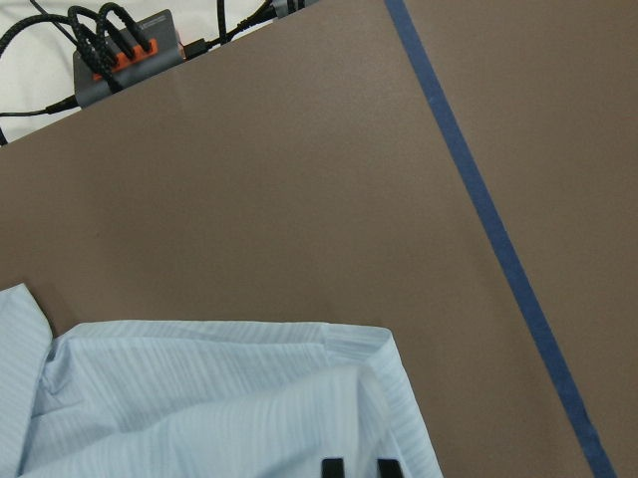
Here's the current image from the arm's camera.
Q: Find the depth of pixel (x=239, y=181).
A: about 27.1 cm
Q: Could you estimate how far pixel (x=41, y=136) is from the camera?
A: about 29.1 cm
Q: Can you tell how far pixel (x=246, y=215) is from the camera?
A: about 26.8 cm
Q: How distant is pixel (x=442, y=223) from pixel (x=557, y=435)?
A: about 12.2 cm
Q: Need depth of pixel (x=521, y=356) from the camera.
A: about 23.9 cm
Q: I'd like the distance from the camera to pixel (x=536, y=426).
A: about 23.3 cm
